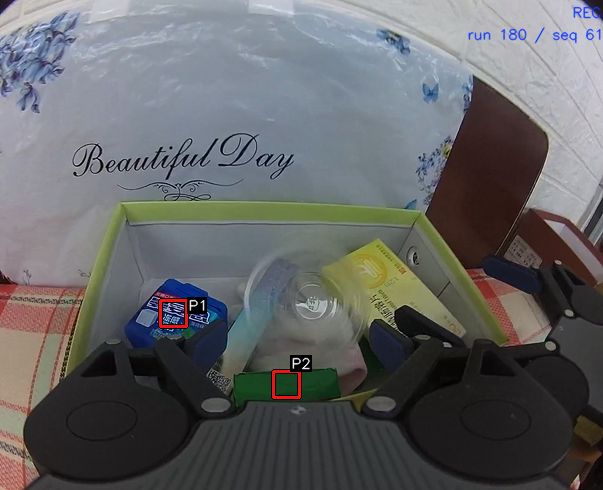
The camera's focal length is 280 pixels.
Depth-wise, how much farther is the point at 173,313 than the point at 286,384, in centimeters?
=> It's 2.8 centimetres farther away.
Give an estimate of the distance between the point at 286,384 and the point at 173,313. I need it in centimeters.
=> Best guess: 8.6 centimetres.
